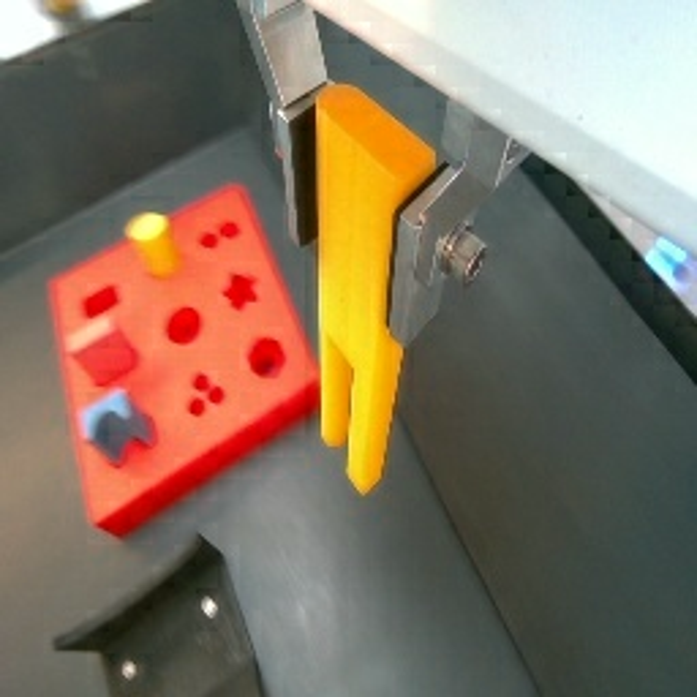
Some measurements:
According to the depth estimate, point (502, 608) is 37.8 cm from the camera.
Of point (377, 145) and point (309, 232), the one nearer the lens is point (377, 145).
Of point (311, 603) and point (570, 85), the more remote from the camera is point (311, 603).
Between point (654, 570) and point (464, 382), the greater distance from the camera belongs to point (464, 382).
